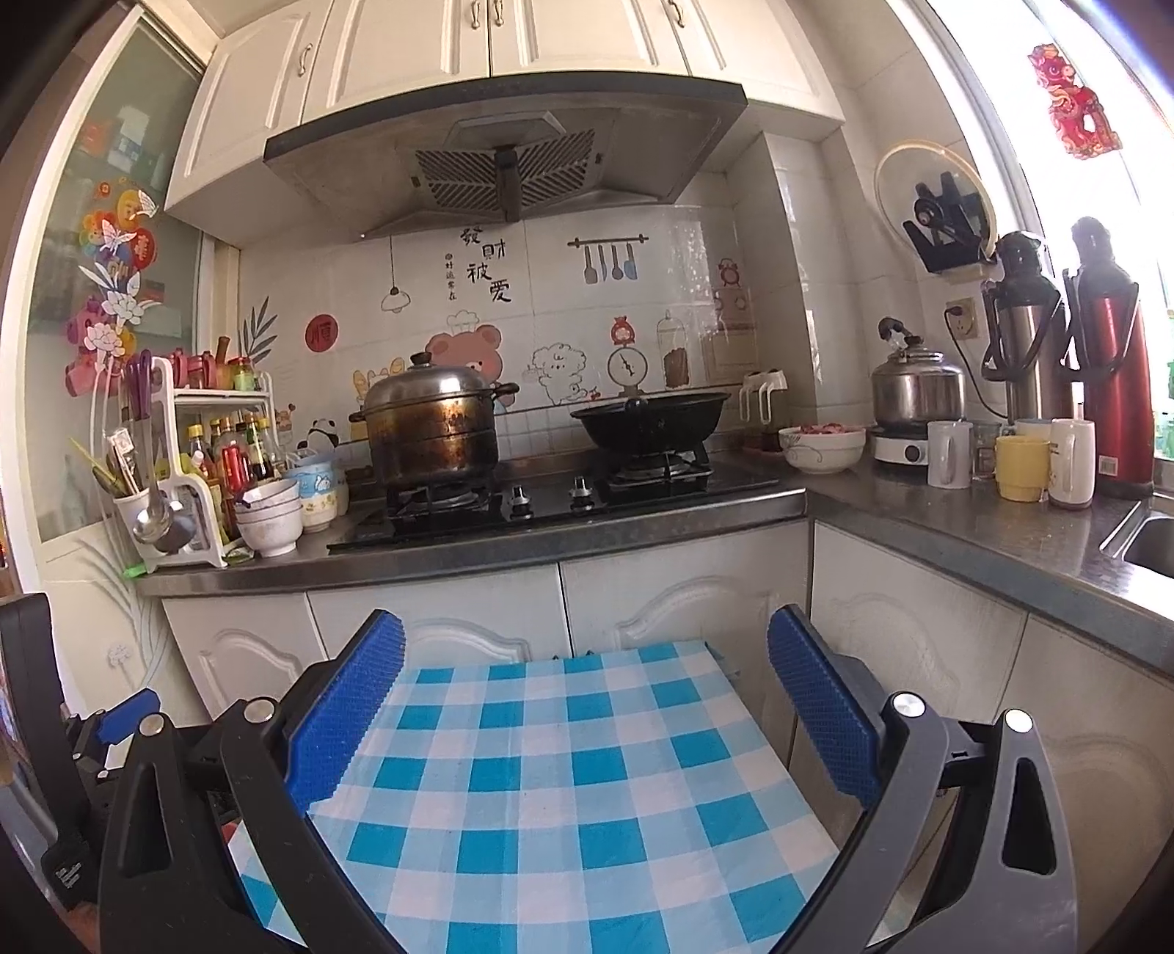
true length of the black wok: 0.251 meters
distant one of the black wok, the blue-and-white checked cloth: The black wok
